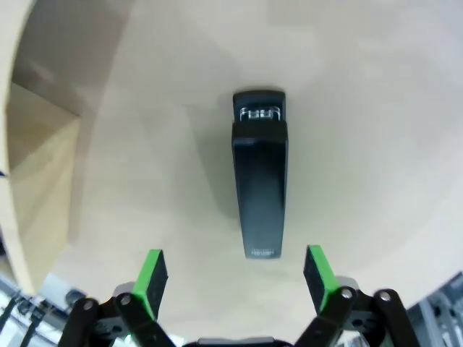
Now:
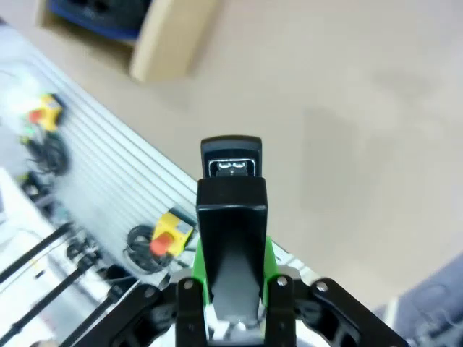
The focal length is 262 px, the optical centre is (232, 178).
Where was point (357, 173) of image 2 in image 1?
[240, 317]
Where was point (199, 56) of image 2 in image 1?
[71, 235]
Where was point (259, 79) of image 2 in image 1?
[133, 263]
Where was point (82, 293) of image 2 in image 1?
[42, 338]
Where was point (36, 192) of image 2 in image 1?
out of view
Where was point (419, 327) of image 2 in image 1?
hidden
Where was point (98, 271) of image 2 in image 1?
[50, 322]
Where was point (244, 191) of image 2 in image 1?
on the gripper
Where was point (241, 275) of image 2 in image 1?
moved
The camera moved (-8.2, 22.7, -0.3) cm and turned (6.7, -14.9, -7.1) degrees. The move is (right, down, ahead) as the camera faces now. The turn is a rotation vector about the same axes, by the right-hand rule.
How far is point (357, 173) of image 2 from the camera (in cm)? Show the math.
In image 1: (240, 317)
Lens distortion: too large to triangulate
Depth ≈ 27.8 cm
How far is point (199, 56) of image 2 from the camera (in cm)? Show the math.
In image 1: (71, 235)
Lens distortion: too large to triangulate
Depth ≈ 29.1 cm
